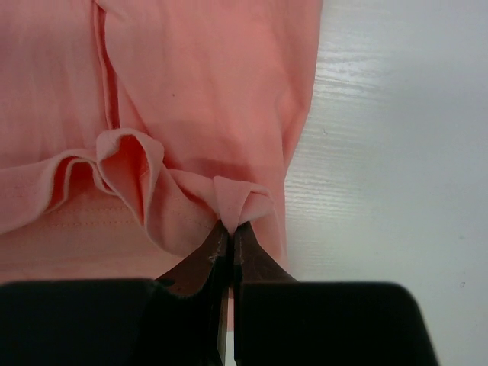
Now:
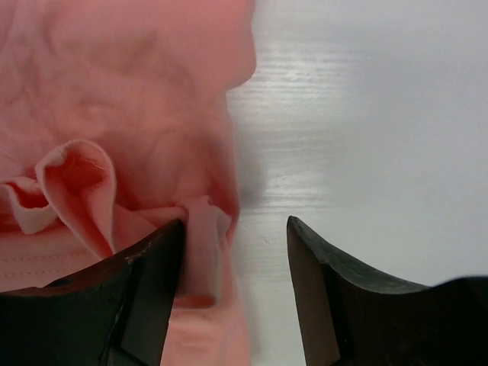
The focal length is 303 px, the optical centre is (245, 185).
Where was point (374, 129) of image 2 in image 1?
[443, 20]
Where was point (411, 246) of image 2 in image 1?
[464, 160]
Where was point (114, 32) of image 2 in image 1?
out of view
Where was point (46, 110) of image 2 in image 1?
out of view
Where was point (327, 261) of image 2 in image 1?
on the gripper
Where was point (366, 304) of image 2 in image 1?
on the gripper
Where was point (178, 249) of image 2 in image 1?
on the gripper
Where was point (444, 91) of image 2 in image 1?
out of view
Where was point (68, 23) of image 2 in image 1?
out of view
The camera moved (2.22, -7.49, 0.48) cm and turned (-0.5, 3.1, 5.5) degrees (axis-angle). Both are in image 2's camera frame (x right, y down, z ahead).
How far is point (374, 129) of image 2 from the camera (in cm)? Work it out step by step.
Match in image 1: (443, 20)
Lens distortion: small
Corrected for the turn = (443, 20) rotated by (0.5, -3.1, -5.5) degrees = (405, 5)
Disparity in y = 5 - 129 = -124 px
Pixels from centre = 5 - 185 = -180 px
Depth = (focal length * move down - pixels from centre * move ahead) / disparity = (303 * (-7.49) - (-180) * 0.48) / (-124) = (-2269.47 - (-86.4)) / (-124) = -2183.07 / (-124) = 17.6 cm
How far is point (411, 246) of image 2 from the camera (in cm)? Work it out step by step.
Match in image 1: (464, 160)
Lens distortion: small
Corrected for the turn = (464, 160) rotated by (0.5, -3.1, -5.5) degrees = (437, 139)
Disparity in y = 139 - 246 = -107 px
Pixels from centre = 139 - 185 = -46 px
Depth = (focal length * move down - pixels from centre * move ahead) / disparity = (303 * (-7.49) - (-46) * 0.48) / (-107) = (-2269.47 - (-22.08)) / (-107) = -2247.39 / (-107) = 21.0 cm
